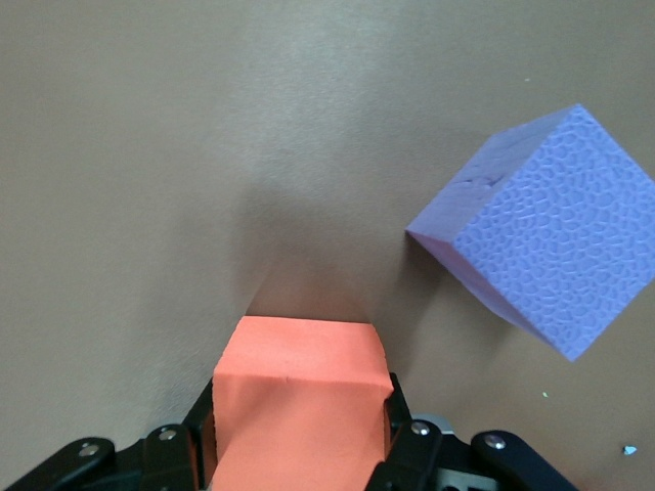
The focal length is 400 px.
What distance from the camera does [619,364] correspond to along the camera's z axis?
0.197 m

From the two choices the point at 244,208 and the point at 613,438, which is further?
the point at 613,438

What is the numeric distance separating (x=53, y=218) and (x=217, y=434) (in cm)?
12.2

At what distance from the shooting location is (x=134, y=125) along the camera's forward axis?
172 mm

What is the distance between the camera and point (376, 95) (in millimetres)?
175

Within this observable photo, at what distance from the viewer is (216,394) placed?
5.12 inches

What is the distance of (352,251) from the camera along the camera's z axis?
0.183 metres

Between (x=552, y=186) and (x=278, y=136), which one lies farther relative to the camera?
(x=278, y=136)

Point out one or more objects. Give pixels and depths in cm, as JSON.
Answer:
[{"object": "violet-looking cube", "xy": [541, 246], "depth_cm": 12.8}, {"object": "orange block", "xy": [297, 368], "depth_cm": 13.5}]

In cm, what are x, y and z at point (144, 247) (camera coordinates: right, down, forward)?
(-8.4, 0.0, 17.9)

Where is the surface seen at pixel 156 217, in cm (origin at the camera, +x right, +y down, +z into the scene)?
(-7.8, -1.3, 17.7)

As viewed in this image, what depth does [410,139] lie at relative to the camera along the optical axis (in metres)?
0.178

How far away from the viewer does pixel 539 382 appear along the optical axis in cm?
19.6

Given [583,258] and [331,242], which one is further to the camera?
[331,242]

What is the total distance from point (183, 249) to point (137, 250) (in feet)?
0.068

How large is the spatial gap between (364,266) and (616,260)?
0.096m

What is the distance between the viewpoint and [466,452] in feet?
0.357

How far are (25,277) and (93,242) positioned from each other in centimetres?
3.6
